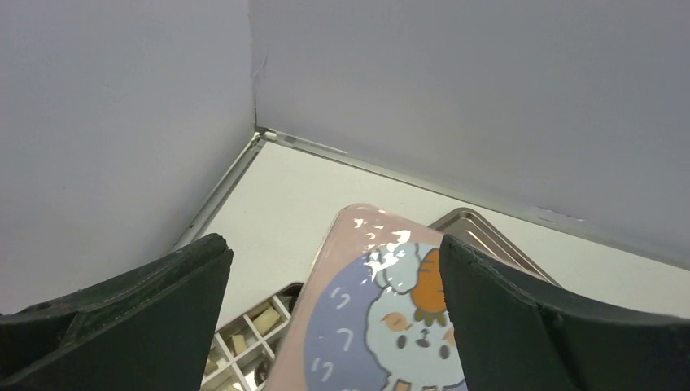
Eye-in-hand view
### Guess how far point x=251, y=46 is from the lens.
approx. 66.0 centimeters

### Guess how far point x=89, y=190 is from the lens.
approx. 39.9 centimeters

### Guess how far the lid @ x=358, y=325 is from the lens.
approx. 24.8 centimeters

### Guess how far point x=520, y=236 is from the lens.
approx. 68.1 centimeters

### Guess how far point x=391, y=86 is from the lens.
approx. 63.3 centimeters

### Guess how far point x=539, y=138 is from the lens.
approx. 61.9 centimeters

